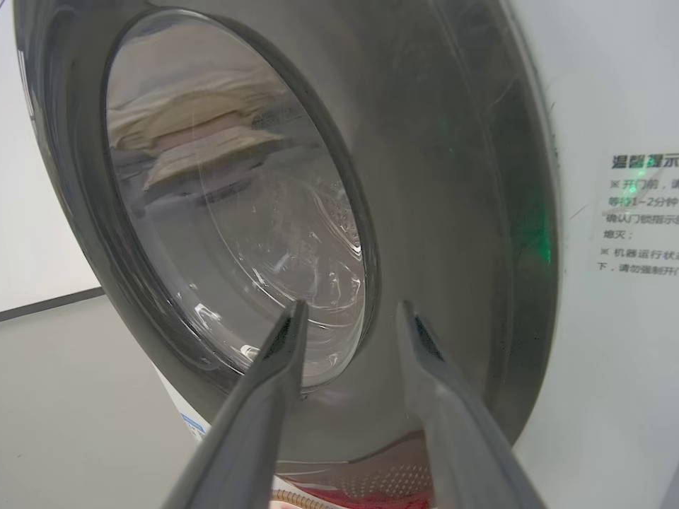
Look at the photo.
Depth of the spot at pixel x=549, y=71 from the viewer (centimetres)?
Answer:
Approximately 14.5 centimetres.
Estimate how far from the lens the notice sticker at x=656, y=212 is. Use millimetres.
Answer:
Approximately 136 millimetres.
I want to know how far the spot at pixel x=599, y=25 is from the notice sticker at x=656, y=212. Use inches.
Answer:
Approximately 2.9 inches.
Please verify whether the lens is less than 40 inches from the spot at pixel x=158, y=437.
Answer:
Yes.
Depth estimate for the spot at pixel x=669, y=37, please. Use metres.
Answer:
Approximately 0.116 metres.
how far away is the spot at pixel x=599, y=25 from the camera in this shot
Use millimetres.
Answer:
Approximately 127 millimetres.
